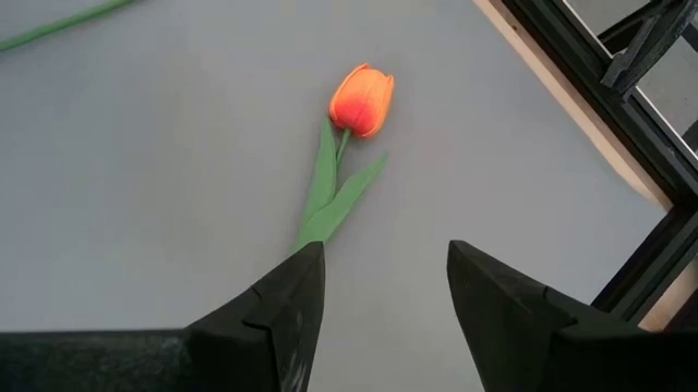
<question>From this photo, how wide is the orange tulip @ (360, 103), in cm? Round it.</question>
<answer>Approximately 3 centimetres.</answer>
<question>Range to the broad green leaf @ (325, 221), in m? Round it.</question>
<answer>0.21 metres from the camera.</answer>
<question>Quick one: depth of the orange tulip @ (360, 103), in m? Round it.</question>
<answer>Roughly 0.21 metres.</answer>
